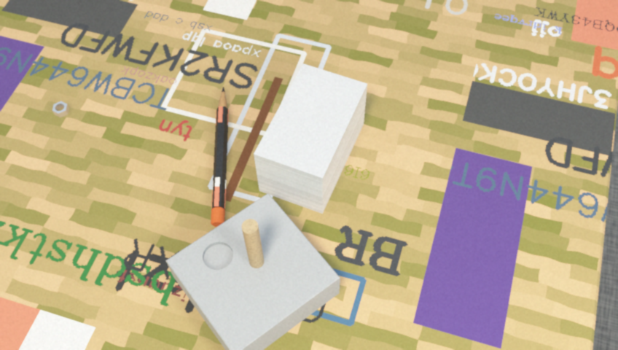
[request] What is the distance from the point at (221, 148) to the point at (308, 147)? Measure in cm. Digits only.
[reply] 7
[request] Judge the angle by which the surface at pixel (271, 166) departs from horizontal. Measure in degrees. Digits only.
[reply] 90
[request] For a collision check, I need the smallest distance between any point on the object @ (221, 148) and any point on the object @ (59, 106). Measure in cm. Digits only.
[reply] 11
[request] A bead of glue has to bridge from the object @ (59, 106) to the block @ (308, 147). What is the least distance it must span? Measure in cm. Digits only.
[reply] 15
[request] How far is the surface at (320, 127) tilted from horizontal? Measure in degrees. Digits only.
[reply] 0
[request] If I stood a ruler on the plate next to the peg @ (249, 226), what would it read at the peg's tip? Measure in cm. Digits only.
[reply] 5
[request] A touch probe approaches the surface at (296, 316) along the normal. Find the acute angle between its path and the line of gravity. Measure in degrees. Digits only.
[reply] 90
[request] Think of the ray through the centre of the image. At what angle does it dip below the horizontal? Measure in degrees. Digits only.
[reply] 59
